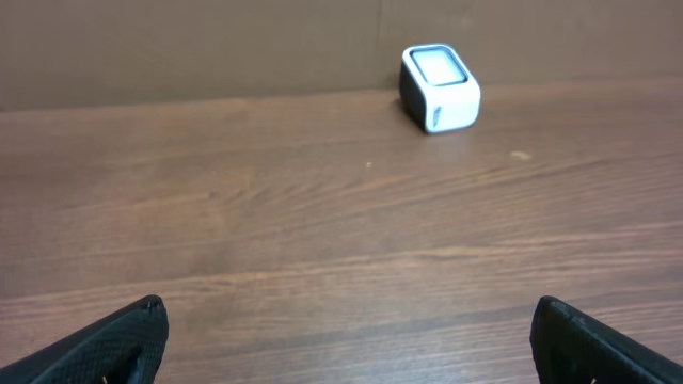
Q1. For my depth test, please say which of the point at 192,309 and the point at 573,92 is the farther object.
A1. the point at 573,92

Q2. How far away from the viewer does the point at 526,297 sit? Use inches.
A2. 12.1 in

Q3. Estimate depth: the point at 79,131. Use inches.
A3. 20.4 in

